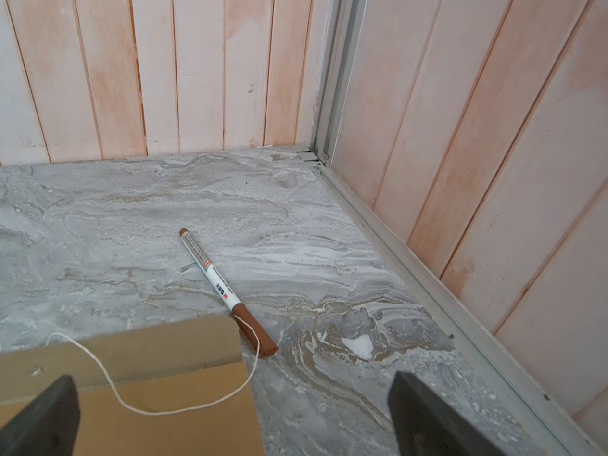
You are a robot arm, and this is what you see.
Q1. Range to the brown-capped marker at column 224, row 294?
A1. Roughly 9.7 inches

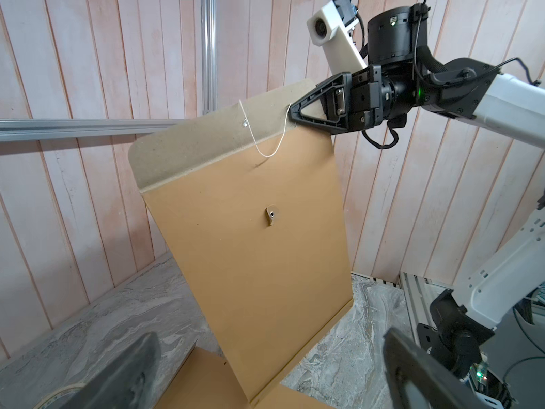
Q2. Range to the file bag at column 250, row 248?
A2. Roughly 10.1 inches

